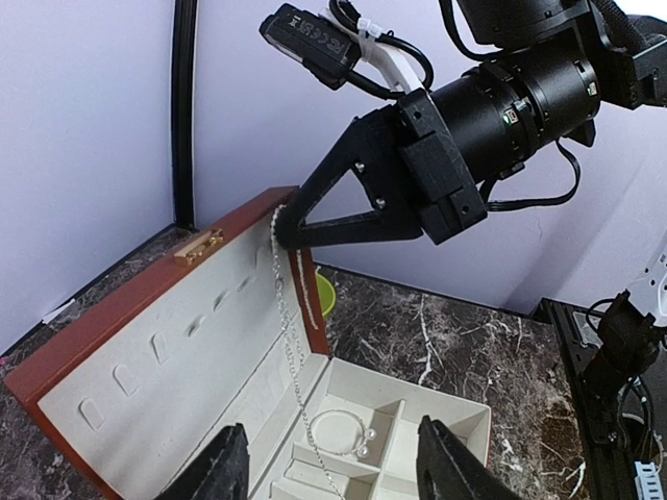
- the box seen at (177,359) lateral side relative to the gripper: Left.
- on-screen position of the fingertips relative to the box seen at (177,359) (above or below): Below.
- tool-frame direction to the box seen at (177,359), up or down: Down.
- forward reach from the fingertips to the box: 0.079 m.
